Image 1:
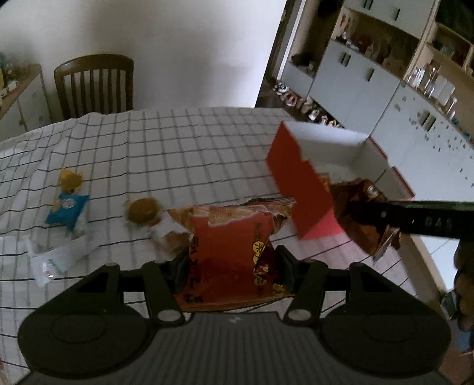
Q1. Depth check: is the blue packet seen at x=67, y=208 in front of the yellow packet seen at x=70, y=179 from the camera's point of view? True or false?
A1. True

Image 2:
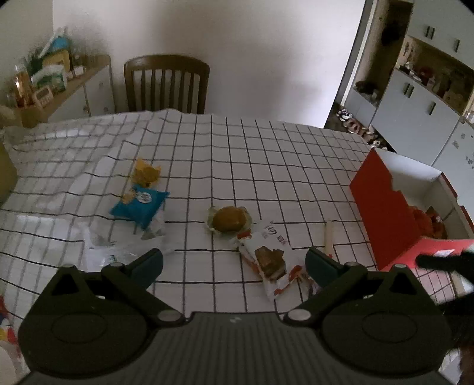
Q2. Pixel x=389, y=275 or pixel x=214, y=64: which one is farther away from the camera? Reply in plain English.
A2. Pixel x=214, y=64 is more distant.

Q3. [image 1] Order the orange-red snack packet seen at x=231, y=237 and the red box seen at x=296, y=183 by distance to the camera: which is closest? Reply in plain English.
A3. It's the orange-red snack packet.

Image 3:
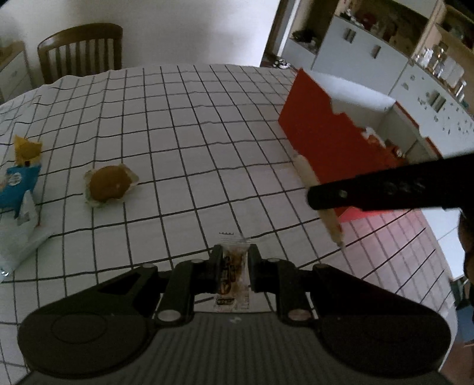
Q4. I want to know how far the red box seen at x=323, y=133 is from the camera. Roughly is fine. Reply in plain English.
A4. 0.27 m from the camera.

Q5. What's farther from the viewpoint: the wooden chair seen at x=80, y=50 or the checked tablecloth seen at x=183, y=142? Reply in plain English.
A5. Probably the wooden chair.

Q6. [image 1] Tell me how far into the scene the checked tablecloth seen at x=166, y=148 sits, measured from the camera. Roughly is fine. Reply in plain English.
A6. It's roughly 0.46 m from the lens.

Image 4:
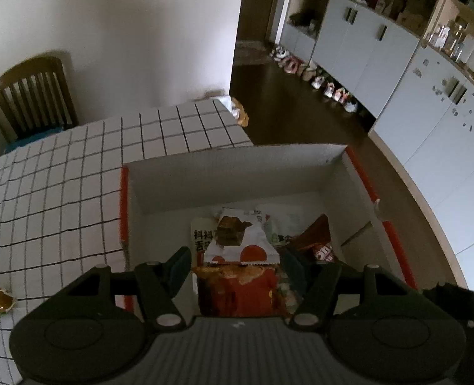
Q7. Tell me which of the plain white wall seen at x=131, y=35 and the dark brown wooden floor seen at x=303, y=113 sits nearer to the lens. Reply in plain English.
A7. the plain white wall

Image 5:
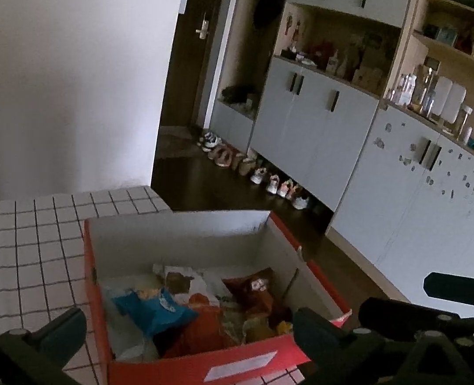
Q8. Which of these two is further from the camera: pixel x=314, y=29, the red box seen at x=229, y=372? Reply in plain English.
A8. It would be pixel x=314, y=29.

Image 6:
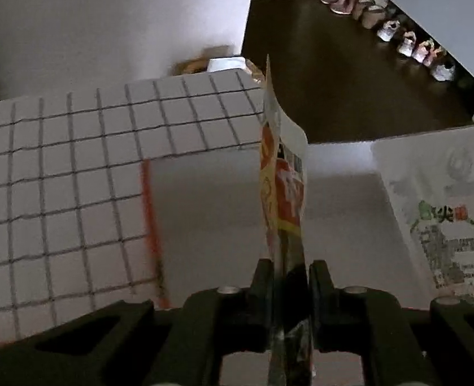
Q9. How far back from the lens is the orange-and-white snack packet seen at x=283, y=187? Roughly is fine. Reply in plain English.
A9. About 0.15 m.

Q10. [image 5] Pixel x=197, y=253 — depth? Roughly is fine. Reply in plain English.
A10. About 0.49 m.

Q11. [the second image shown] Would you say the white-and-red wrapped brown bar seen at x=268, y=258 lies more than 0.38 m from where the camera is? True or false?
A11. False

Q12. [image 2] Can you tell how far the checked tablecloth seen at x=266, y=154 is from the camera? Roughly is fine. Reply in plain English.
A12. It's roughly 0.47 m from the lens.

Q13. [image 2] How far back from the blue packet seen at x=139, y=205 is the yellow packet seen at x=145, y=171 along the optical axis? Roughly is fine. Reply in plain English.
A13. The gap is 0.05 m.

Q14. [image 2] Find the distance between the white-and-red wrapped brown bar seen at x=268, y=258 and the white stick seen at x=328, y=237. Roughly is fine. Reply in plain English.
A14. Looks like 0.13 m.

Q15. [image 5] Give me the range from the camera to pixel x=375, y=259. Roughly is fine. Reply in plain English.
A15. 1.89 m or so.

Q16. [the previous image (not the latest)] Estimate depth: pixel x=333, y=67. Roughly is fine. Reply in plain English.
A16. Roughly 2.37 m.

